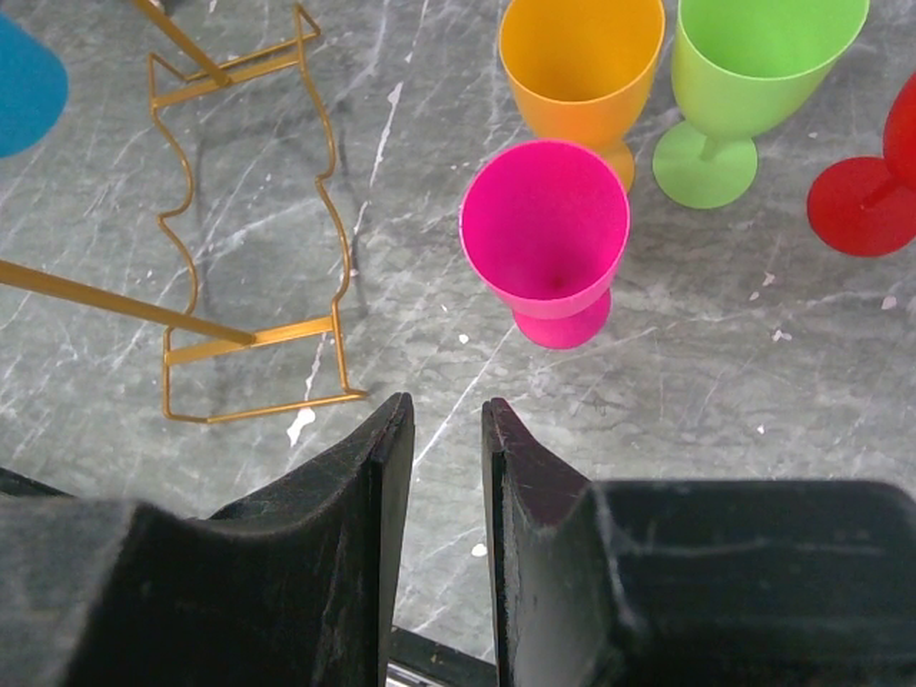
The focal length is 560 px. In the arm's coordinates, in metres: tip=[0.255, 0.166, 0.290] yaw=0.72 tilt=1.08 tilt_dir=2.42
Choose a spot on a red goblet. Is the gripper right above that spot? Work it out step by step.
Red goblet: at (863, 196)
Going straight down, the gripper lands at: (554, 430)
Offset right in the image ≈ 0.223 m
Offset up in the image ≈ 0.161 m
Image right, in the arm's axes = (cos(yaw), sin(yaw)) = (cos(0.72), sin(0.72)) = (0.752, 0.659)
Image up, in the arm's axes = (-sin(yaw), cos(yaw)) = (-0.659, 0.752)
Move = offset right × image right + offset up × image up = 0.223 × (0.752, 0.659) + 0.161 × (-0.659, 0.752) = (0.062, 0.268) m
New position = tip + move = (0.255, 0.166) + (0.062, 0.268) = (0.317, 0.434) m
Length of the move = √(0.062² + 0.268²) = 0.275 m
Lined up (within 0.02 m)? 0.275 ≥ 0.02, so no
